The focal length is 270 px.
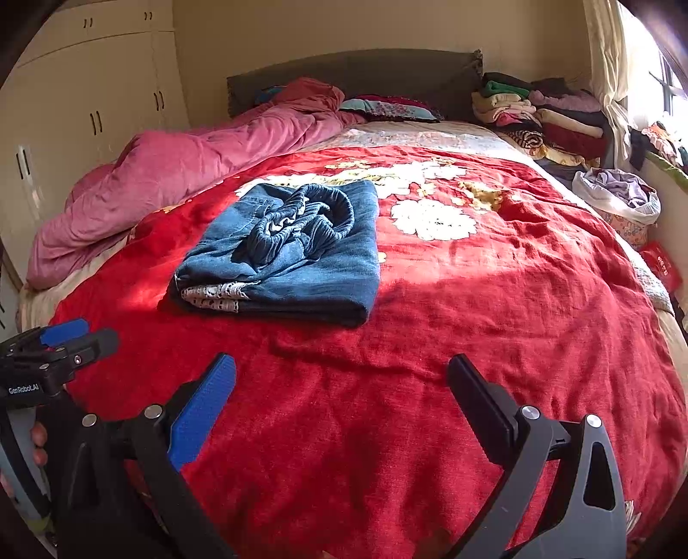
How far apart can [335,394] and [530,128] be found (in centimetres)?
172.3

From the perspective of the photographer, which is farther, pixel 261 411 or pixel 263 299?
pixel 263 299

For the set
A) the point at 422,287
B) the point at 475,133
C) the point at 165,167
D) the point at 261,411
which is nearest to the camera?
the point at 261,411

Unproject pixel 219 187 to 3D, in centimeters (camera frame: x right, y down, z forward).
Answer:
(-28.0, -22.1, 53.5)

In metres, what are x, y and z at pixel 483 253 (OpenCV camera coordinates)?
(0.149, -0.031, 0.247)

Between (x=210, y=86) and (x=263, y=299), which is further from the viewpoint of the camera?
(x=210, y=86)

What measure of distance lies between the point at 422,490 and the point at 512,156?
0.909 m

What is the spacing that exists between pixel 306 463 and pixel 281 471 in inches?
0.63

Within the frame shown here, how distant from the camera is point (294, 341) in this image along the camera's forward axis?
186mm

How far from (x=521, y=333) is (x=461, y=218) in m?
0.192

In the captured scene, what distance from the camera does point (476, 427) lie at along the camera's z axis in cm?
7.5

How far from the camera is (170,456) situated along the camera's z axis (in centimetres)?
5.1

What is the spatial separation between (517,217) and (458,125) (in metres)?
1.324

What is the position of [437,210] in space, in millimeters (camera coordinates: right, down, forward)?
(132, -99, 333)

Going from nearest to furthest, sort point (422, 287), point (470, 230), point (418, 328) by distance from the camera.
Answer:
point (418, 328), point (422, 287), point (470, 230)

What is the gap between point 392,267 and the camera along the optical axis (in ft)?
0.797

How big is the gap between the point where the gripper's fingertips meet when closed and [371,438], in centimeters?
5.4

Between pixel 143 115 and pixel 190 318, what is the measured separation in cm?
274.9

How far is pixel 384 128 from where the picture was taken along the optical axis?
1.118 m

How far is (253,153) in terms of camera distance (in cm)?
67.9

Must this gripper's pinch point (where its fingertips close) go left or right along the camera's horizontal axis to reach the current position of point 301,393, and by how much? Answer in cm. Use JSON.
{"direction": "left", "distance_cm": 2.7}

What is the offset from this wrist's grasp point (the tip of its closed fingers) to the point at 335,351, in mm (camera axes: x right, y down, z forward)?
(-5, 10, 46)

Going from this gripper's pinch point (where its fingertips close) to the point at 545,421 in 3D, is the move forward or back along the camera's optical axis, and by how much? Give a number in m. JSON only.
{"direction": "back", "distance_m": 0.076}

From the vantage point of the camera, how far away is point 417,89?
1.492 m

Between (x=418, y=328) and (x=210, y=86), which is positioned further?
(x=210, y=86)

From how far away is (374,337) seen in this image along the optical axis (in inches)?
7.11

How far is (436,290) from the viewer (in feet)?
0.688
